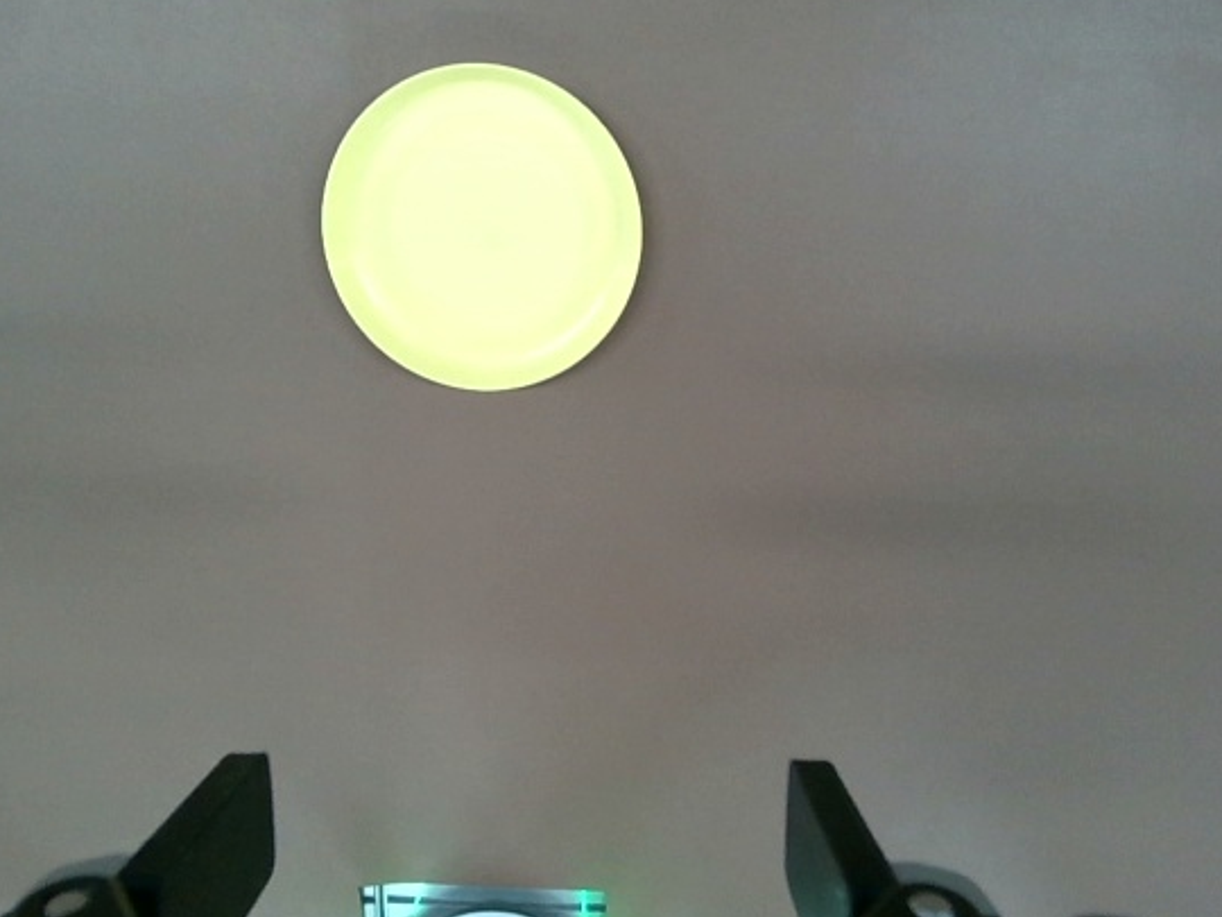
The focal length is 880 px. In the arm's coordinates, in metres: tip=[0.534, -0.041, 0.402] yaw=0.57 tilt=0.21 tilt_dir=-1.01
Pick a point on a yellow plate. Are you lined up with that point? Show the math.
Yellow plate: pixel (483, 209)
Where the gripper would land: (573, 358)
Gap right in the image ≈ -0.052 m
Gap up in the image ≈ 0.088 m
Image right, in the arm's axes = (cos(yaw), sin(yaw)) = (cos(0.57), sin(0.57)) = (0.842, 0.540)
Image up, in the arm's axes = (-sin(yaw), cos(yaw)) = (-0.540, 0.842)
Move = gap right × image right + gap up × image up = -0.052 × (0.842, 0.540) + 0.088 × (-0.540, 0.842) = (-0.091, 0.046) m
Goal = tip + move = (0.534, -0.041) + (-0.091, 0.046) = (0.443, 0.005) m
Length of the move = √((-0.091)² + 0.046²) = 0.102 m
Lined up (within 0.02 m)? 0.102 ≥ 0.02, so no
